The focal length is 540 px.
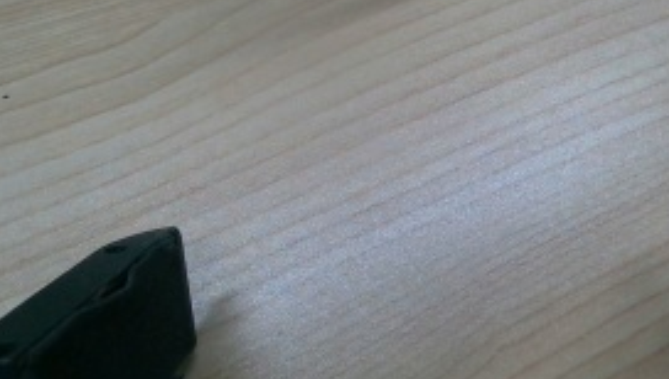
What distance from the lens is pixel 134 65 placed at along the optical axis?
134mm

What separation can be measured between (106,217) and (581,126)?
103 mm

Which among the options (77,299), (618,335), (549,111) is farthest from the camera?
(549,111)

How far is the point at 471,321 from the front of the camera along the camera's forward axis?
0.314 ft

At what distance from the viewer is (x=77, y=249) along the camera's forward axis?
111mm

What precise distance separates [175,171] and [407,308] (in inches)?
2.25

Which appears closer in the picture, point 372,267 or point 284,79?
point 372,267

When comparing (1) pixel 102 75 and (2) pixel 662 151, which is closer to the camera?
(2) pixel 662 151

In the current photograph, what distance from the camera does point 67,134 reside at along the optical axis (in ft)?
0.413

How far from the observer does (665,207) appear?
0.102 m

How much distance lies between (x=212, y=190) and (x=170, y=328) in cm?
3.9

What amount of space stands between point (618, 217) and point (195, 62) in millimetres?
101

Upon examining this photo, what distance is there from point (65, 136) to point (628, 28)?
13.4cm

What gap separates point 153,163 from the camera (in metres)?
0.120

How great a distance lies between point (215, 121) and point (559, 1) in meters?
0.090

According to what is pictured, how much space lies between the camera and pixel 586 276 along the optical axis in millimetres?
97

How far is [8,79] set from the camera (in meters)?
0.135

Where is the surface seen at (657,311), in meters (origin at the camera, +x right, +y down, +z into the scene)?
(0.060, 0.023, 0.092)

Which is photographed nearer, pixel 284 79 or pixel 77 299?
pixel 77 299

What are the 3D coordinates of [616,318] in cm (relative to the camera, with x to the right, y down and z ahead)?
(5.2, 2.4, 9.3)

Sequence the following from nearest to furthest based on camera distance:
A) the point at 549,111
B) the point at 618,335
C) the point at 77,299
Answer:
the point at 77,299 → the point at 618,335 → the point at 549,111

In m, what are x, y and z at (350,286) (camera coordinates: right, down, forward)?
(0.003, 0.019, 0.101)

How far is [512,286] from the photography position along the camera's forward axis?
9.8 cm
